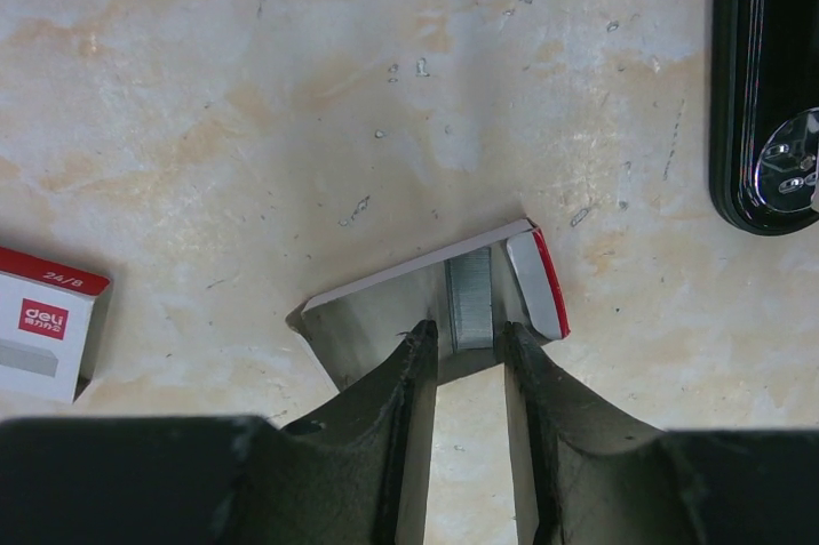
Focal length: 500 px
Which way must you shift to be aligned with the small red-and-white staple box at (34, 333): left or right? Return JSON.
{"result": "left"}
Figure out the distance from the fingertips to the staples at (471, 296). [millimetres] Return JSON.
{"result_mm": 13}
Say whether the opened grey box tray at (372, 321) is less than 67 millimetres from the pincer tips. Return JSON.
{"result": true}
